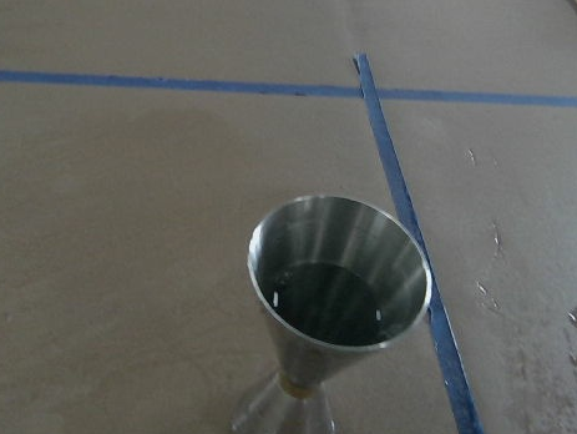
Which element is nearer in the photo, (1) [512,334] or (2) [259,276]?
(2) [259,276]

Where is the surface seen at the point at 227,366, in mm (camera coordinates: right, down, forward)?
(-26, 64, 250)

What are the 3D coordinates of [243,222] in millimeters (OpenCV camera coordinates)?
(-23, 3, 299)

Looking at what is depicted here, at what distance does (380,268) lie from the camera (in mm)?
164

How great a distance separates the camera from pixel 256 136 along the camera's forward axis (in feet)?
1.11

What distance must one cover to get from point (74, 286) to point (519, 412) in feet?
0.67

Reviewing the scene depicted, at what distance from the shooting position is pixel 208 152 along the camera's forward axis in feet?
1.07

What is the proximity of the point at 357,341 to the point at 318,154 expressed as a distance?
0.19 meters

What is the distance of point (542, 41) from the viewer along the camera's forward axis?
17.72 inches

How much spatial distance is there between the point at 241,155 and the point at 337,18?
0.544 ft

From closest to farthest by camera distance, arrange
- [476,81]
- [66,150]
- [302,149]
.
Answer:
[66,150], [302,149], [476,81]

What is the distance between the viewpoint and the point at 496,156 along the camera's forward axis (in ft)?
1.18

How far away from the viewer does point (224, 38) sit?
39.6 cm

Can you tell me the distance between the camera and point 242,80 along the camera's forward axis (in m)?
0.37

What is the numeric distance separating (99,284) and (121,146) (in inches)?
3.51

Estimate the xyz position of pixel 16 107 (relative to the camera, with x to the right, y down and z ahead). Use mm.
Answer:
(-154, -62, 327)

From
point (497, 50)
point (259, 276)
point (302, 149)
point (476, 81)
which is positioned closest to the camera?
point (259, 276)

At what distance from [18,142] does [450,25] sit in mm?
322

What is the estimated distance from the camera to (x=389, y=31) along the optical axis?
0.43 m

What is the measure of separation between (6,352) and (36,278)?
0.118 ft

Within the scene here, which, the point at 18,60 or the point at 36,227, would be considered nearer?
the point at 36,227

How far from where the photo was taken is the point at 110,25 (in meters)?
0.39

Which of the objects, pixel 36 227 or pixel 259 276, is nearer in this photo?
pixel 259 276
